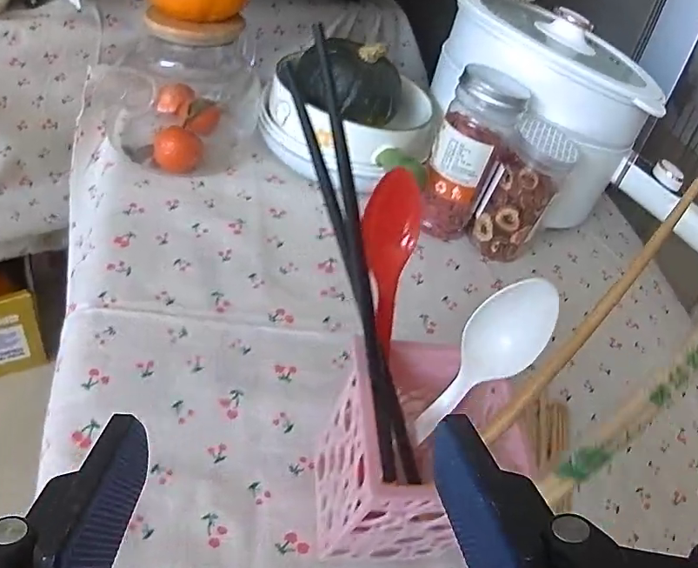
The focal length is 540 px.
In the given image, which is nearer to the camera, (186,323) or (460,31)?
(186,323)

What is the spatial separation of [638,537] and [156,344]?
0.354 m

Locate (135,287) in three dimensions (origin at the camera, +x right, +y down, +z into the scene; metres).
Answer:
(-0.142, 0.002, 0.335)

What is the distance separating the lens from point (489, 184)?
44.1 centimetres

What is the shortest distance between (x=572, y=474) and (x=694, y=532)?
0.928 ft

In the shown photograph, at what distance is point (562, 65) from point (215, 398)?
1.222 ft

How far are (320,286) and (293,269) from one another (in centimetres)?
2.4

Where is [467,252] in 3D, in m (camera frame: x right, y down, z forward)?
(0.107, -0.028, 0.473)

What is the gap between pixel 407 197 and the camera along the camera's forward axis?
214 mm

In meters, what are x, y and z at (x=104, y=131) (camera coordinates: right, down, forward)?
(-0.223, -0.142, 0.443)

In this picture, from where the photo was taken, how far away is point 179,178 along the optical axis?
16.74 inches

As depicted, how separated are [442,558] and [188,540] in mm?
138

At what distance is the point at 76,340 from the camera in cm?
29.7

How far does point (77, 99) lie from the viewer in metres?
0.493

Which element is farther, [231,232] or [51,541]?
[231,232]

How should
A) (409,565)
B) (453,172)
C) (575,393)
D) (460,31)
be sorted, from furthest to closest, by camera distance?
(460,31) > (453,172) > (575,393) > (409,565)

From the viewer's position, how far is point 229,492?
0.263m

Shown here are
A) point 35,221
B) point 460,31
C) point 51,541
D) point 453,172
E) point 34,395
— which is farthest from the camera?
point 34,395

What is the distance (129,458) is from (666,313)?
56.4 cm

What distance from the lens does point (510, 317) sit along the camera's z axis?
228 mm

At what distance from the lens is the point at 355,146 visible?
1.413 ft

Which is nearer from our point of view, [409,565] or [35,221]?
[409,565]

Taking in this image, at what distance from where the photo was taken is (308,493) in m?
0.276
